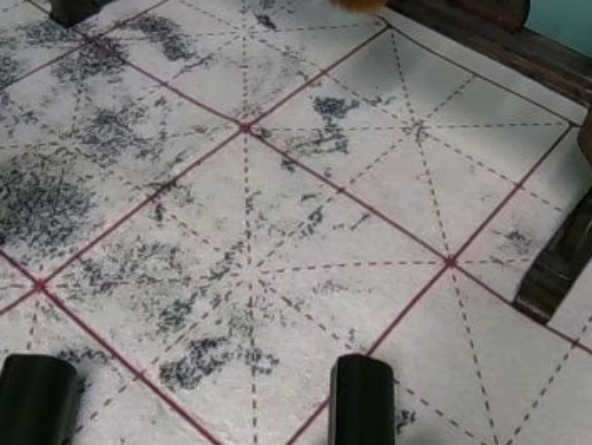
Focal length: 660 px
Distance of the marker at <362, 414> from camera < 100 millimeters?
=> No.
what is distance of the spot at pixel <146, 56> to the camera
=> 305 millimeters.
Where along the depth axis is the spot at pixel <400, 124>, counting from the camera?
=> 276 millimeters.
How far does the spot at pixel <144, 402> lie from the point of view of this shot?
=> 196 millimeters.
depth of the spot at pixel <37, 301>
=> 219 millimeters.
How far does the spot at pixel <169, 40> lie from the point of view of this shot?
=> 313 millimeters.
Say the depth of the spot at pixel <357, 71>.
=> 298 millimeters.
